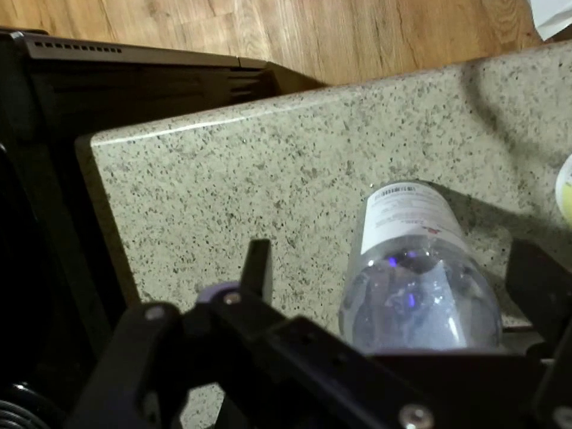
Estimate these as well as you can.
### What's the range from the camera to the point at x=399, y=299? [millimeters]
200 mm.

### What's the range from the camera to the point at x=529, y=64? [millimeters]
325 mm.

### What's the range from the camera to the point at x=214, y=246? [millimeters]
429 mm.

### What's the range from the camera to the point at x=151, y=174? [millimeters]
420 mm.

### What's the range from the camera to the point at x=417, y=55? [millimeters]
1110 mm.

